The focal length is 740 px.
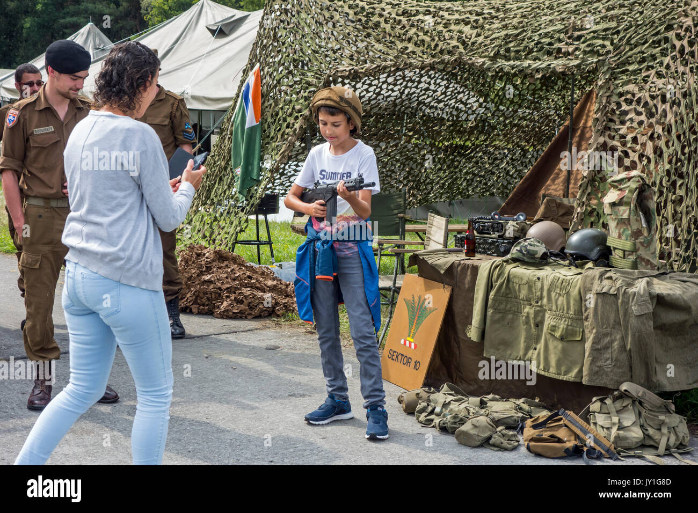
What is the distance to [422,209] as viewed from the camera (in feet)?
42.6

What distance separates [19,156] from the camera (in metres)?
4.54

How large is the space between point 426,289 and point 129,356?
2.79 m

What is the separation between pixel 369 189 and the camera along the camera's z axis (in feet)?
13.4

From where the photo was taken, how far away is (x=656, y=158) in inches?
211

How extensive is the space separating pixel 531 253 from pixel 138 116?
2716 mm

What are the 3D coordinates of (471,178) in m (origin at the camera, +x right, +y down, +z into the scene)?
(1.81, -1.16, 10.97)

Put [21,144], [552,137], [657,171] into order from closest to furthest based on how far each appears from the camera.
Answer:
[21,144], [657,171], [552,137]

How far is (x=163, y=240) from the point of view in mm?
6191

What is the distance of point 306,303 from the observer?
435 centimetres

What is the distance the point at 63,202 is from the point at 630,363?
3.48 metres

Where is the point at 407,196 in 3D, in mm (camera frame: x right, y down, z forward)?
(816, -839, 10367)

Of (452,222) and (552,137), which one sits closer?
(552,137)

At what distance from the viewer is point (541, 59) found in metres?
6.59

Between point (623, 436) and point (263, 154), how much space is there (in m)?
5.39

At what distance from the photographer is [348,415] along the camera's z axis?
4461 millimetres

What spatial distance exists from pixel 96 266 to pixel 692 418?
362 centimetres

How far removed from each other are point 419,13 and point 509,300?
4.94 meters

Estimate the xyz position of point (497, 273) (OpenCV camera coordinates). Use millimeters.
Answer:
(949, 111, 4711)

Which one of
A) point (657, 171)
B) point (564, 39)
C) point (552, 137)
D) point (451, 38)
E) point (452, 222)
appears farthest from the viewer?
point (452, 222)

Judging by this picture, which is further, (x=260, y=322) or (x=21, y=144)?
(x=260, y=322)

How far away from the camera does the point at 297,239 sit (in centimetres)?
1207

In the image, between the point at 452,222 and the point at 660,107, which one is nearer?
the point at 660,107
